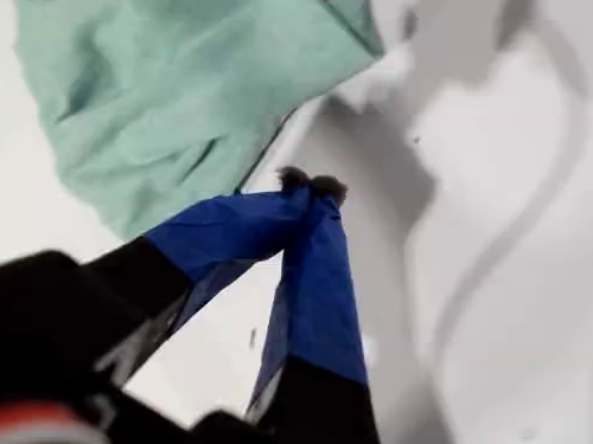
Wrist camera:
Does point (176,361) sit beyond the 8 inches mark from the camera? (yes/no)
yes
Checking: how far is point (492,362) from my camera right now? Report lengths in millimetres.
Estimated at 283 millimetres.
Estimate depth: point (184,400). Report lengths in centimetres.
The depth is 34.4 centimetres.
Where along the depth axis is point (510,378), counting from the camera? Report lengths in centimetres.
Roughly 28.2 centimetres.
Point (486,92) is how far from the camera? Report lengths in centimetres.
About 26.3 centimetres from the camera.
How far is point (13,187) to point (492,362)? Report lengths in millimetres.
Best guess: 295 millimetres.
